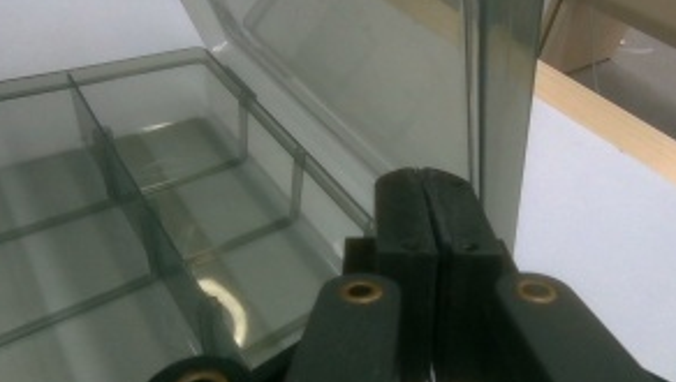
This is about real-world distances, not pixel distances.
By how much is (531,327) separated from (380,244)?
0.088 feet

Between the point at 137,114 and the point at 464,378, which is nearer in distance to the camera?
the point at 464,378

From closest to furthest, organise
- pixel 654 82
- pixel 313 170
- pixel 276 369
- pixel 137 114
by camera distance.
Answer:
1. pixel 276 369
2. pixel 313 170
3. pixel 137 114
4. pixel 654 82

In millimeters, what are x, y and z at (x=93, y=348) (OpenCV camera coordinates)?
(-84, 55, 181)

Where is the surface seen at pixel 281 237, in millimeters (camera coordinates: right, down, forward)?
(-25, 20, 227)

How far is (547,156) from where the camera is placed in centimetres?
30.0

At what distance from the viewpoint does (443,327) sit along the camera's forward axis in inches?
3.12

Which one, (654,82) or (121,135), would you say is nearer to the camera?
(121,135)

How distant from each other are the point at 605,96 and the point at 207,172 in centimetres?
175.8

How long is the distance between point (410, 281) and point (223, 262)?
0.486ft

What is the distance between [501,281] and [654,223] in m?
0.247

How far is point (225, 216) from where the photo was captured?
0.232 metres

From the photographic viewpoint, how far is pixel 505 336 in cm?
6.6

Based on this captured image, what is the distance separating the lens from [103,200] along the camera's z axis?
0.230 metres

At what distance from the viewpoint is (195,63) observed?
258 mm

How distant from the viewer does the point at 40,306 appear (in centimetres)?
19.0

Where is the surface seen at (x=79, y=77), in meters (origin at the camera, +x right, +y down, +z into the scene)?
(-0.116, -0.052, 0.233)

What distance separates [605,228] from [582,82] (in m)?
1.679

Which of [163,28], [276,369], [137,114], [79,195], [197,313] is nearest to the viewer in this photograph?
[276,369]

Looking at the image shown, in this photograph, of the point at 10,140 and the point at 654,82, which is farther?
the point at 654,82

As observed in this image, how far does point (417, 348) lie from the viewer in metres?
0.079

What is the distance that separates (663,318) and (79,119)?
0.283 m

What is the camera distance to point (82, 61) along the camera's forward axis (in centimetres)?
31.0
